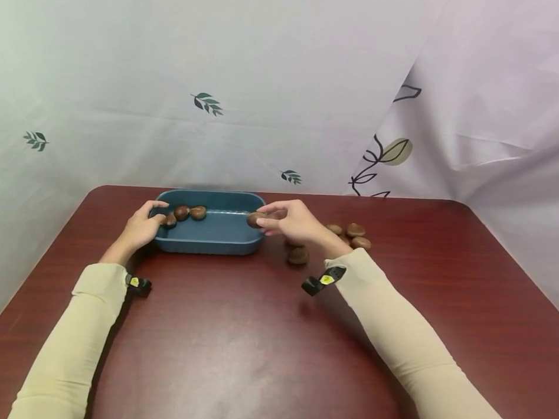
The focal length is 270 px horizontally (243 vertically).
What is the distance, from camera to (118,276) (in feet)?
1.35

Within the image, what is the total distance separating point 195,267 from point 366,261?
32.7 centimetres

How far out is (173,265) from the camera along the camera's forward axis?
0.54 meters

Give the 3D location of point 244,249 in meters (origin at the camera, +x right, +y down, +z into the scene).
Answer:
(-0.073, 0.090, 0.553)

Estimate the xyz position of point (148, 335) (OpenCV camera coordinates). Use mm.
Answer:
(-212, 227, 420)

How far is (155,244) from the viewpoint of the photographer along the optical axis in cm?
54.9

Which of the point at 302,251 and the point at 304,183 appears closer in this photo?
the point at 302,251

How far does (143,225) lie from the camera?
479 millimetres

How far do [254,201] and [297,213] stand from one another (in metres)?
0.18

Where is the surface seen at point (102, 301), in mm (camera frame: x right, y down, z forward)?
(-265, 153, 381)

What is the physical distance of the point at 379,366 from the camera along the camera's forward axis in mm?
446

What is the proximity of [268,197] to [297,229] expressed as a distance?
0.29 metres

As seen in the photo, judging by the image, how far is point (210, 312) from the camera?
0.47 metres

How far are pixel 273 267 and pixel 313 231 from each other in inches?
6.92

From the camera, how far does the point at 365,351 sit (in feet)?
1.52

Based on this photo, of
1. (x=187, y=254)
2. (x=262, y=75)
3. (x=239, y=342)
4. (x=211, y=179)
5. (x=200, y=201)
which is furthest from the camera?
(x=211, y=179)

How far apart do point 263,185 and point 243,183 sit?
2.06 inches

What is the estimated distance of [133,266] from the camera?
517 millimetres

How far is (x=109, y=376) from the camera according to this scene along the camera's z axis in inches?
14.63

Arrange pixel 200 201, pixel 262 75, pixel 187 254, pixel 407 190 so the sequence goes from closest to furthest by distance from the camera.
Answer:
pixel 262 75 < pixel 187 254 < pixel 200 201 < pixel 407 190

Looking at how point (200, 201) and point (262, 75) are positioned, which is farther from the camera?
point (200, 201)

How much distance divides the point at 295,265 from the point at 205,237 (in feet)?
0.67
